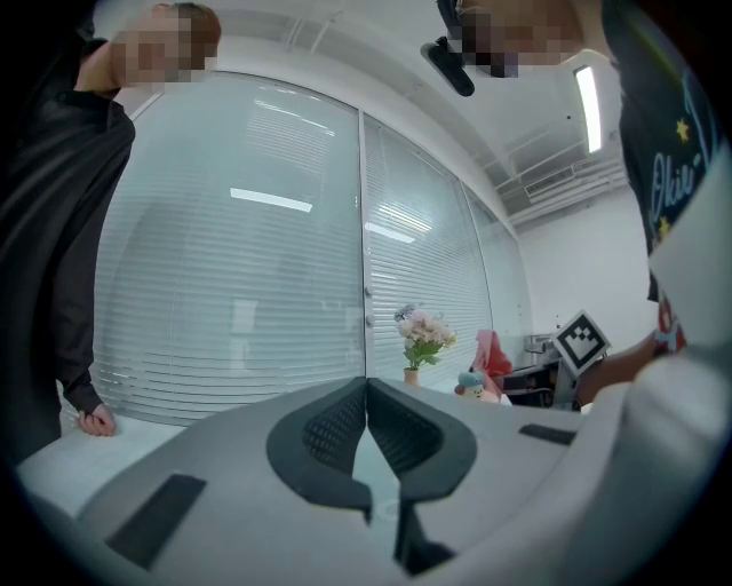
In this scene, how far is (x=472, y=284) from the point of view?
103.1 centimetres

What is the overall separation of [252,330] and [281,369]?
0.129 meters

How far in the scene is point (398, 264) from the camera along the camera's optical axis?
693 millimetres

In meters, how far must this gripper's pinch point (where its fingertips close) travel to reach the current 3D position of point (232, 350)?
0.426

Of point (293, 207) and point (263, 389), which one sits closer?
point (263, 389)

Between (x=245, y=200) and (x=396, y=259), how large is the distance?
57.7cm

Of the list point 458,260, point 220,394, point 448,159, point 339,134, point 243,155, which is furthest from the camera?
point 448,159

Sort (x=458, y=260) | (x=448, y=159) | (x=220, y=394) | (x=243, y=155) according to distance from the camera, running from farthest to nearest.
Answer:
1. (x=448, y=159)
2. (x=458, y=260)
3. (x=243, y=155)
4. (x=220, y=394)

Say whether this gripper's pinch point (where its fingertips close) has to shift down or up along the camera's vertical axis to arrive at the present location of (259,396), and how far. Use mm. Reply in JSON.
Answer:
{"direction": "down", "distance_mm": 215}

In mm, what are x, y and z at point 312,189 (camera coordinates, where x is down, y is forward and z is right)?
(-376, 558, -185)

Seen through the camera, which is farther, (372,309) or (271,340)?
(372,309)

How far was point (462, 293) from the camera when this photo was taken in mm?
935

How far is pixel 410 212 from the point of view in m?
0.818

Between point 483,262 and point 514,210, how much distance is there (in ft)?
7.900

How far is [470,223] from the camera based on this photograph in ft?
4.089

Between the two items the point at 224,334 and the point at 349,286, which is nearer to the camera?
the point at 224,334

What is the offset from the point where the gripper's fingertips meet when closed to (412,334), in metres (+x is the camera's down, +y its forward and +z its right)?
(0.052, 0.308, 0.114)

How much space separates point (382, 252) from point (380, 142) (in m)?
0.783

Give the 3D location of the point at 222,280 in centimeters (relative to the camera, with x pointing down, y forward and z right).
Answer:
(-3.1, 37.2, -36.4)

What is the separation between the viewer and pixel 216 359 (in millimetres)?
331

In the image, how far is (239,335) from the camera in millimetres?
374

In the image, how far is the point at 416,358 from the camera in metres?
0.451

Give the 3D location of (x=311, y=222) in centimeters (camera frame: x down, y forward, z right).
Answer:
(-23.3, 53.6, -17.3)

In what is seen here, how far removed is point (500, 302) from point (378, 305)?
1332mm

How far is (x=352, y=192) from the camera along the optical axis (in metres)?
0.646

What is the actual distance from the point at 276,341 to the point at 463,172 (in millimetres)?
2237

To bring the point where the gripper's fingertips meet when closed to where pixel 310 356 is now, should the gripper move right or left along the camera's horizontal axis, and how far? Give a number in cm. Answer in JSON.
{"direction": "left", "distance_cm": 15.9}
